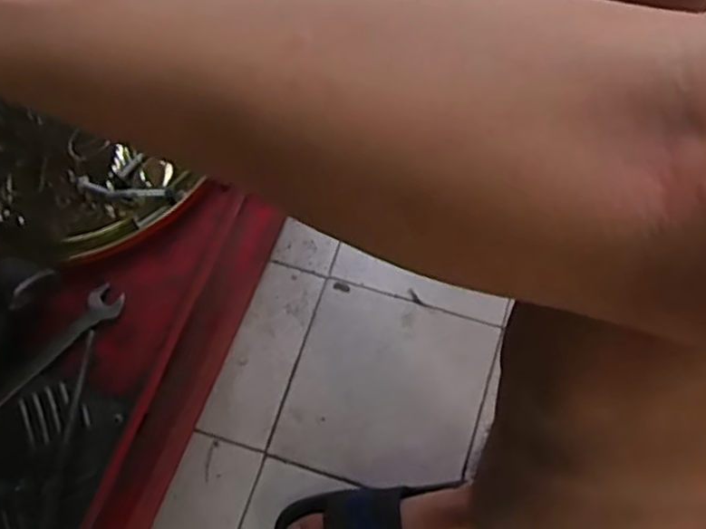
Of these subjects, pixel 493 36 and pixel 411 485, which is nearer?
pixel 493 36

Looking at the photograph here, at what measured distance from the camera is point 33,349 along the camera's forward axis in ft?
1.32

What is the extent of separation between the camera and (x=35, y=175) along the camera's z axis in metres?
0.44

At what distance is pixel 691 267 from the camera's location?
14.0 centimetres

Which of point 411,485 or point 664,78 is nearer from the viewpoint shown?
point 664,78

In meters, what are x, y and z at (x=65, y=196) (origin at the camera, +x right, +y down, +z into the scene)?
(-0.185, -0.044, 0.438)

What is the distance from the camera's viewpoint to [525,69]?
163 millimetres

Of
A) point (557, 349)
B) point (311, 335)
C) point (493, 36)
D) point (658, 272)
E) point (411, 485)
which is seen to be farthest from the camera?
point (311, 335)

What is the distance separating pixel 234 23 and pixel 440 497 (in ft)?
1.63

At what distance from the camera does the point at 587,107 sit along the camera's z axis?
6.16 inches

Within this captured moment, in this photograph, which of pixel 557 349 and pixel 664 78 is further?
pixel 557 349

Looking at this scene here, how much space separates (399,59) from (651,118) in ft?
0.21

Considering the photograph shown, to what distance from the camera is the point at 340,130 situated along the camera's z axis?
176 millimetres

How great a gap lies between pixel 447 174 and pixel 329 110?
3.7 cm

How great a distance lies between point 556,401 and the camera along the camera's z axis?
0.20 m

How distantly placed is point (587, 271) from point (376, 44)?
0.08m

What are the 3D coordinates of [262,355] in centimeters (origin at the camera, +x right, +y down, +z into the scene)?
(-9.9, 9.9, 73.4)

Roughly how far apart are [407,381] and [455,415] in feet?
0.20

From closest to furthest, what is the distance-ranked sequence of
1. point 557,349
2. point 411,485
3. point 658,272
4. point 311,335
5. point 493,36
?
1. point 658,272
2. point 493,36
3. point 557,349
4. point 411,485
5. point 311,335

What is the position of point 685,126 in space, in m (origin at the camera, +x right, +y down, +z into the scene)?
(0.073, -0.030, 0.146)

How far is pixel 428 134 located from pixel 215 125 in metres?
0.06

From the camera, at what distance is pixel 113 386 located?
0.40 meters

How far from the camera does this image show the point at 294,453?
700 millimetres
